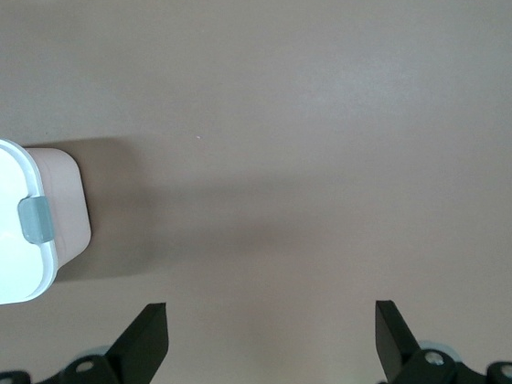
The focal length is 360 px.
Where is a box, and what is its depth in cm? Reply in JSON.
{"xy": [18, 234], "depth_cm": 47.7}
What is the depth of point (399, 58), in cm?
57.5
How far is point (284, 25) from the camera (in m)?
0.57
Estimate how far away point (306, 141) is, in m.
0.60
